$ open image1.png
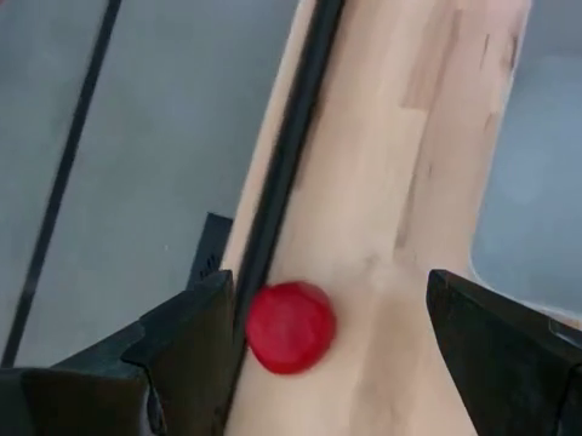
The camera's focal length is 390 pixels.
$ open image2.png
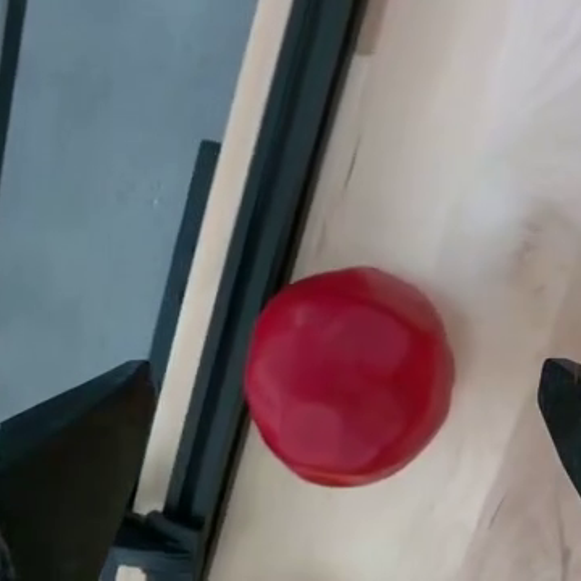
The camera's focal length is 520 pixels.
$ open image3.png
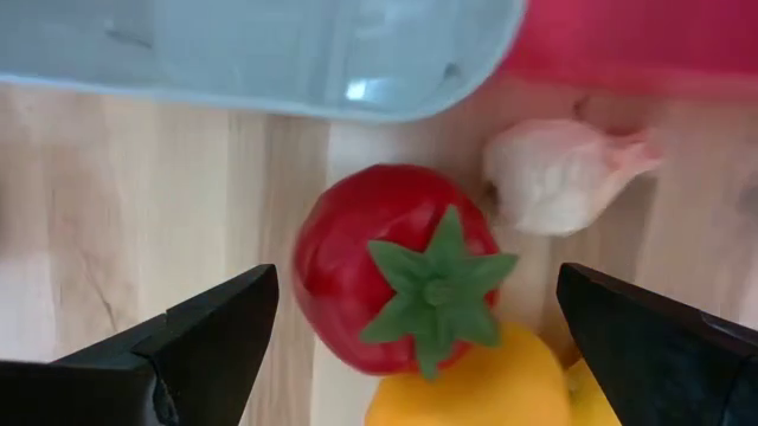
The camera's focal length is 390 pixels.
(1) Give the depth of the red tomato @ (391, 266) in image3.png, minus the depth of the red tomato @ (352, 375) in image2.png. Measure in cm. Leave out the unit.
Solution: -3.9
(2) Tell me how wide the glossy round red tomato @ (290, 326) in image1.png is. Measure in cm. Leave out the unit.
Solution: 6.3
